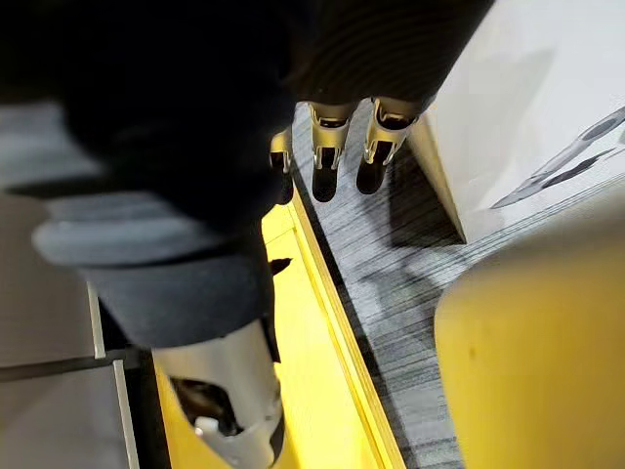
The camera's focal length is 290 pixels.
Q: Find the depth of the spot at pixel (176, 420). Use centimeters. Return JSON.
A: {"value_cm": 56.4}
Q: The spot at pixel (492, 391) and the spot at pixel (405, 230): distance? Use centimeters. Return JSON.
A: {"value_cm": 52.1}
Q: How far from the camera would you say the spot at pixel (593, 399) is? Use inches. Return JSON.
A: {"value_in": 3.2}
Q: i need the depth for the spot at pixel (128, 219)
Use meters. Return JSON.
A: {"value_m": 0.054}
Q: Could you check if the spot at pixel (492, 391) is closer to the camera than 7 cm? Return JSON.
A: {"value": false}
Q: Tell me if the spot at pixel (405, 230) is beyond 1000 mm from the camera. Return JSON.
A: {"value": false}
